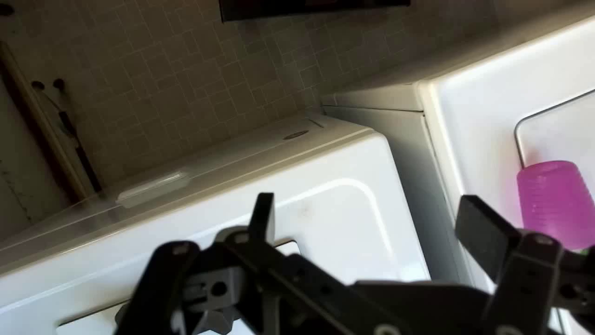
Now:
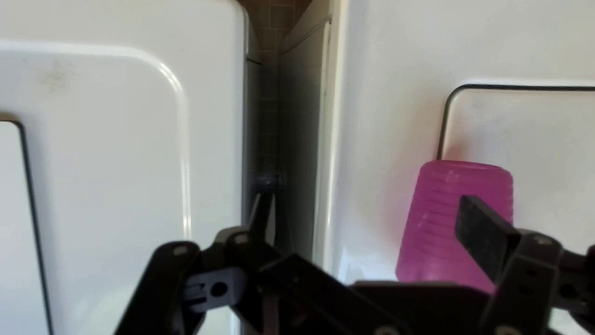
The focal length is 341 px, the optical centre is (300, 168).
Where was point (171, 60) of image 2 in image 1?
[359, 177]
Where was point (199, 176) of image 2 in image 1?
[391, 232]
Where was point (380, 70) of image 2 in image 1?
[470, 134]
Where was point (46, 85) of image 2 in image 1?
[301, 216]
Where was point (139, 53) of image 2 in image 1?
[342, 181]
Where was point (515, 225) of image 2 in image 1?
[590, 185]
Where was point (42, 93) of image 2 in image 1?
[301, 221]
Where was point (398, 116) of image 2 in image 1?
[489, 153]
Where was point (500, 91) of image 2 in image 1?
[545, 113]
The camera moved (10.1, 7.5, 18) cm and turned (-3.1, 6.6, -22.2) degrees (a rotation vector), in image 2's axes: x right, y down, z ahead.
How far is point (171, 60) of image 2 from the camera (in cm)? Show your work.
Match in image 1: (359, 177)
Lens distortion: small
With the camera's turn undone = (359, 177) rotated by (3.1, -6.6, 22.2) degrees = (316, 173)
Disparity in x = 316 − 171 = 145 px
Pixels from centre = 316 − 300 = 16 px
Depth = (focal length × move right − pixels from centre × move ahead) ÷ disparity = (341 × 10.1 − 16 × 18) ÷ 145 = (3444.1 − 288) ÷ 145 = 3156.1 ÷ 145 = 21.8 cm
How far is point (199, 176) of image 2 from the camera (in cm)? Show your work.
Match in image 1: (391, 232)
Lens distortion: small
With the camera's turn undone = (391, 232) rotated by (3.1, -6.6, 22.2) degrees = (324, 234)
Disparity in x = 324 − 199 = 125 px
Pixels from centre = 324 − 300 = 24 px
Depth = (focal length × move right − pixels from centre × move ahead) ÷ disparity = (341 × 10.1 − 24 × 18) ÷ 125 = (3444.1 − 432) ÷ 125 = 3012.1 ÷ 125 = 24.1 cm
